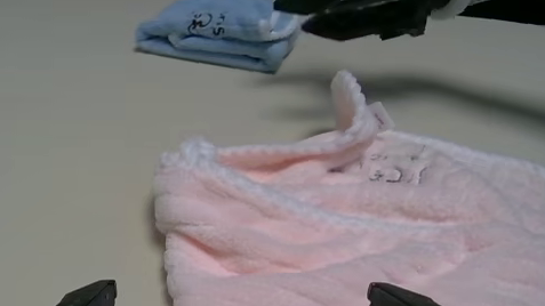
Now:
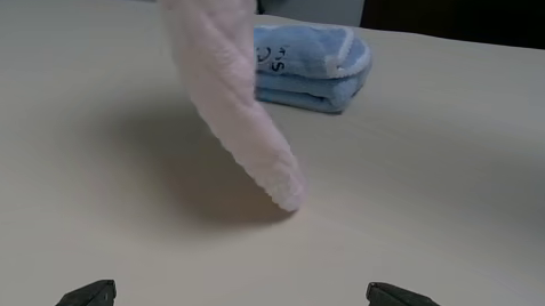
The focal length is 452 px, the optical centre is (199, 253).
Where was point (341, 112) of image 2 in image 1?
[275, 71]
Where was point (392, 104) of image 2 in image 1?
[319, 64]
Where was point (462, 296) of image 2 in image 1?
[369, 212]
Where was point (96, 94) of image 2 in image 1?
[49, 60]
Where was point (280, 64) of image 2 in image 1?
[221, 29]
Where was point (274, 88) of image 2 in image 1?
[215, 51]
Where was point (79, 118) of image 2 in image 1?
[36, 83]
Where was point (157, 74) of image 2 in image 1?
[104, 40]
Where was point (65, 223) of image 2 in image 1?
[42, 174]
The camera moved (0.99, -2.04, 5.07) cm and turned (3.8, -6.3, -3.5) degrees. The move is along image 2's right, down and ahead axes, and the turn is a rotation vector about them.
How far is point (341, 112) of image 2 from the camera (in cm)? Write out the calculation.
Match in image 1: (275, 71)
Lens distortion: small
Without the rotation = (275, 71) rotated by (-3.8, 6.3, 3.5) degrees = (335, 107)
Shift in x = 335 - 341 = -6 px, too small to triangulate
Depth ≈ 41.9 cm
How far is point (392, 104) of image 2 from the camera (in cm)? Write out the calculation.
Match in image 1: (319, 64)
Lens distortion: small
Without the rotation = (319, 64) rotated by (-3.8, 6.3, 3.5) degrees = (381, 101)
Shift in x = 381 - 392 = -11 px
Pixels from centre = 381 - 199 = 182 px
Depth = (focal length * move right - pixels from centre * move ahead) / shift = (452 * 0.99 - 182 * 5.07) / (-11) = (447.48 - 922.74) / (-11) = -475.26 / (-11) = 43.2 cm
